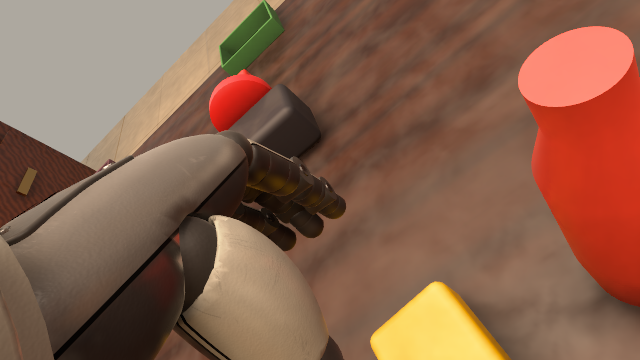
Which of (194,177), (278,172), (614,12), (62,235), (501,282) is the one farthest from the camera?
(614,12)

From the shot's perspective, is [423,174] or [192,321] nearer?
[192,321]

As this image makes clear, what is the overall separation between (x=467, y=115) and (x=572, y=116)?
193 millimetres

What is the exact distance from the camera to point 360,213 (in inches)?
11.80

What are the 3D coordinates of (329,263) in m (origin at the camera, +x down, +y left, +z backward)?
(0.060, -0.007, -0.295)

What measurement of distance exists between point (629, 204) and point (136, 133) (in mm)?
3802

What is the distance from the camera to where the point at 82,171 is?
2.818 meters

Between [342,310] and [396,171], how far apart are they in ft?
0.345

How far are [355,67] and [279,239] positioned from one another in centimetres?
26.3

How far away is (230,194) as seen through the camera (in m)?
0.095

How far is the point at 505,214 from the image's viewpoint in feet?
0.750

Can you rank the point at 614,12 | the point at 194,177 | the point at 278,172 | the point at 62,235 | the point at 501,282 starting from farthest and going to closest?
the point at 614,12 → the point at 501,282 → the point at 278,172 → the point at 194,177 → the point at 62,235

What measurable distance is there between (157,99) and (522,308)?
3828mm

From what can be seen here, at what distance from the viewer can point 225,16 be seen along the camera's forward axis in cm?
355.3

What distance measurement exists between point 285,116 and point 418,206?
0.142m

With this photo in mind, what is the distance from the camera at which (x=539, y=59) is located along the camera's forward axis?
0.105 m

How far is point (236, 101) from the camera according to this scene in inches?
15.31

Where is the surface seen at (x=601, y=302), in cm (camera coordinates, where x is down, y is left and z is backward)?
(5.4, -12.5, -18.0)

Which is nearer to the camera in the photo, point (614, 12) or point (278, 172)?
point (278, 172)

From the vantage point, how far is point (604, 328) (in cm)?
17.5

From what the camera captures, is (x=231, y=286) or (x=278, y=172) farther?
(x=278, y=172)

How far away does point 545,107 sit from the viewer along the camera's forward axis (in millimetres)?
97

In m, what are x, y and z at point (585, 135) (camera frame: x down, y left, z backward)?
(-0.011, -0.065, -0.100)
